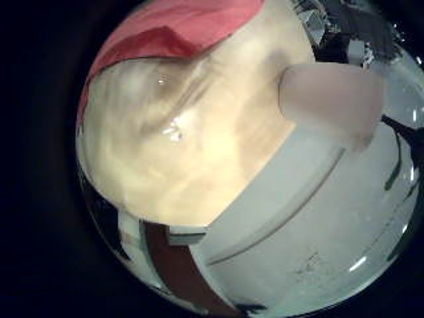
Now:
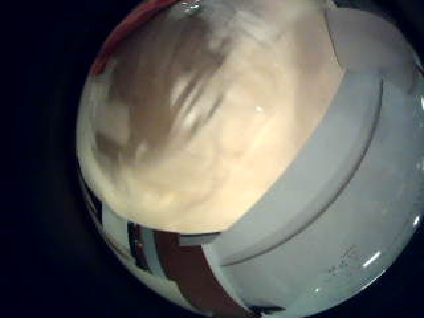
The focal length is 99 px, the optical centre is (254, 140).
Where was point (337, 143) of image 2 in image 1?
[304, 164]
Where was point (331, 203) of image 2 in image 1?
[296, 213]
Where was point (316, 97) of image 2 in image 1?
[259, 152]
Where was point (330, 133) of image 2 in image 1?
[300, 154]
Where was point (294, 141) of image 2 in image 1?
[245, 176]
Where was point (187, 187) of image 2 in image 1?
[186, 198]
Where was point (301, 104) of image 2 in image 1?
[246, 159]
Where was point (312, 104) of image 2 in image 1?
[256, 156]
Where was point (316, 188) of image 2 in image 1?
[284, 199]
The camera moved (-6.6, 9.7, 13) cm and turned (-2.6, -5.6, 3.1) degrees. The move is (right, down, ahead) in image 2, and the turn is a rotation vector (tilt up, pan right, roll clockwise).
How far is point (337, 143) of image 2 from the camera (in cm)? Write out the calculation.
Same point in image 1: (304, 164)
Lens distortion: too large to triangulate
Depth by eye: about 48.1 cm
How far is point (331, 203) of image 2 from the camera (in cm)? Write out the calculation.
Same point in image 1: (296, 213)
Lens distortion: too large to triangulate
Depth by eye: about 39.3 cm
